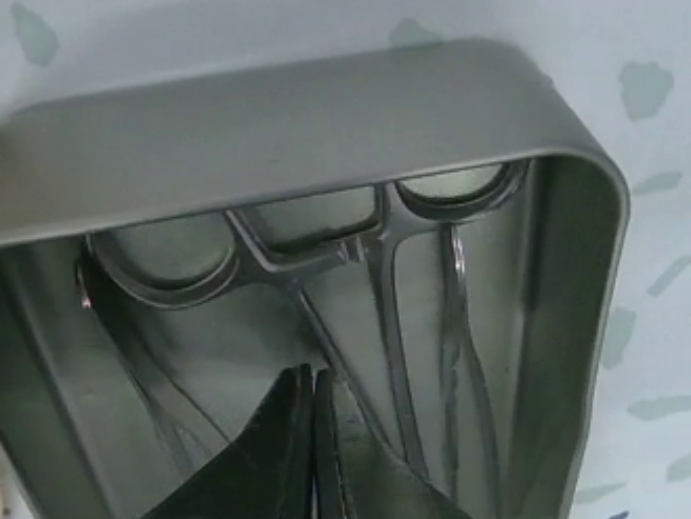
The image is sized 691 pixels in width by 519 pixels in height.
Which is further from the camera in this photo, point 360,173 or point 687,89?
point 687,89

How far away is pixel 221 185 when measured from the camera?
0.094 metres

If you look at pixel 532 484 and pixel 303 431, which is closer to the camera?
pixel 303 431

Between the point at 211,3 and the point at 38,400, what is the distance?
0.070m

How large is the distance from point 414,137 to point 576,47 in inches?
1.50

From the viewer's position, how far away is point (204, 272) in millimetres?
135

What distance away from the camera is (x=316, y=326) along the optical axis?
14.7cm

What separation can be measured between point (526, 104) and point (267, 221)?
0.047 meters

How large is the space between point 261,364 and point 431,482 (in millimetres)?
54

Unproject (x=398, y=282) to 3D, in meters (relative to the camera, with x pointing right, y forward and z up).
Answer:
(0.009, 0.144, -0.004)

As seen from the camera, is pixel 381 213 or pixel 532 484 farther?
pixel 532 484

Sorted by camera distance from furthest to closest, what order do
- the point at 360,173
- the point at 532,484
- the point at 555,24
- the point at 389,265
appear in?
the point at 532,484 → the point at 389,265 → the point at 555,24 → the point at 360,173

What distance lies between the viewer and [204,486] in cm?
9.0

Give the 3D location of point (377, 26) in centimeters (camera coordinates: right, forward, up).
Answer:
(0.4, 11.4, 3.2)

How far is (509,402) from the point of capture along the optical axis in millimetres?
168

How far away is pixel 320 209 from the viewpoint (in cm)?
13.2

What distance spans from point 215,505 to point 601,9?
86 mm

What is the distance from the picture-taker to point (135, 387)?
15.0cm

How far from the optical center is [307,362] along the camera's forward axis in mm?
155

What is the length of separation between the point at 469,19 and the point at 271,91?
3.0 cm

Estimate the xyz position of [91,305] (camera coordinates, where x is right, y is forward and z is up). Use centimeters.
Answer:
(-4.2, 13.4, -0.8)

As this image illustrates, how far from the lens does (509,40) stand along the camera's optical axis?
0.392 feet

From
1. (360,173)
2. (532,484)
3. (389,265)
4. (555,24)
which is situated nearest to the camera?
(360,173)
